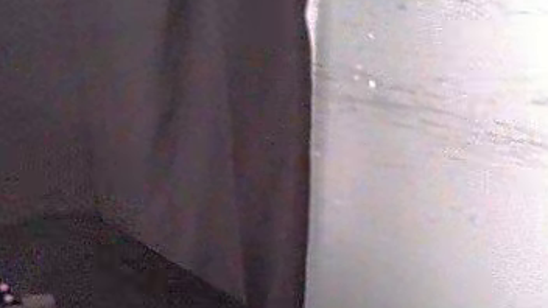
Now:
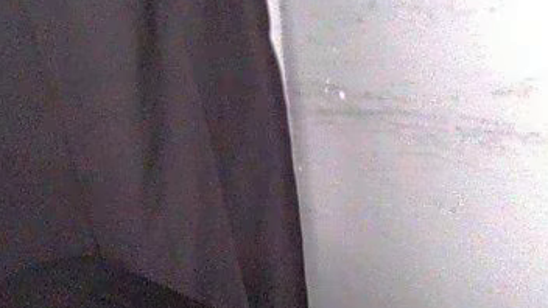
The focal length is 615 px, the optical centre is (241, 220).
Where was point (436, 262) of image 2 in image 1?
[445, 269]
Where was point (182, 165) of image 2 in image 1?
[196, 134]
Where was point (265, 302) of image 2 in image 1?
[261, 287]
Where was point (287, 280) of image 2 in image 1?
[286, 267]
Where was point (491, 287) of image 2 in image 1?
[498, 302]
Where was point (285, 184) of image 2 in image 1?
[299, 168]
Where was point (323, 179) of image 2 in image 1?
[338, 168]
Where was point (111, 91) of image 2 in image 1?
[133, 45]
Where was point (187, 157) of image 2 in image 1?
[202, 127]
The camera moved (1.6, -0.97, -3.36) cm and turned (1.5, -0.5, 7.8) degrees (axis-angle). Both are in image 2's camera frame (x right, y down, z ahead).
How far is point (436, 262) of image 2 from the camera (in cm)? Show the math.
In image 1: (445, 269)
Lens distortion: small
Without the rotation = (445, 269) rotated by (-1.5, 0.5, -7.8) degrees = (457, 257)
Parallax in x = 457 - 436 = 21 px
Pixels from centre = 457 - 241 = 216 px
Depth = (focal length × move right - pixels from centre × move ahead) / parallax = (615 × 1.6 - 216 × (-3.36)) / 21 = (984 - (-725.76)) / 21 = 1709.76 / 21 = 81.4 cm
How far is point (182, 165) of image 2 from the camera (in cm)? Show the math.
In image 1: (196, 134)
Lens distortion: small
Without the rotation = (196, 134) rotated by (-1.5, 0.5, -7.8) degrees = (191, 157)
Parallax in x = 191 - 182 = 9 px, too small to triangulate
Depth ≈ 90.2 cm
